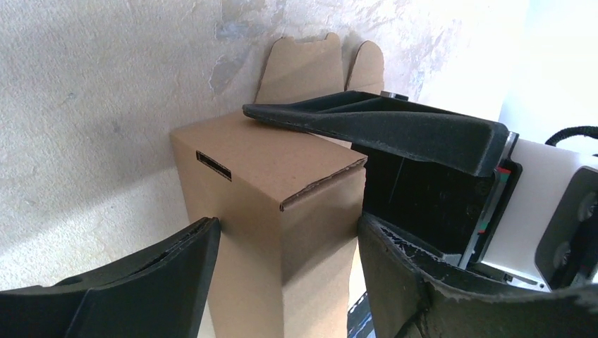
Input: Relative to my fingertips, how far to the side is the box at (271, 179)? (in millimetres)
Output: 5 millimeters to the left
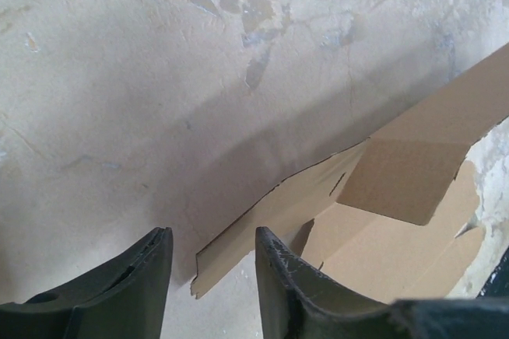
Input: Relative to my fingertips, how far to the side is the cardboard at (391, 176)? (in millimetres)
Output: 84 millimeters to the right
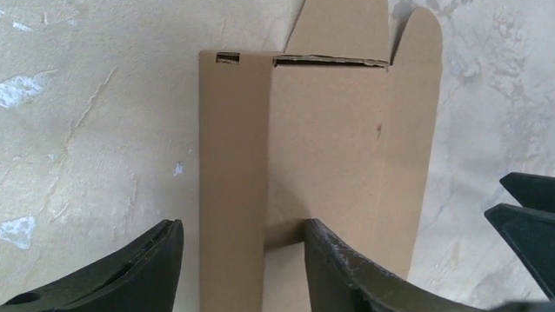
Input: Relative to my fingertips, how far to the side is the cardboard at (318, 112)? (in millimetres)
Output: 29 millimeters to the right
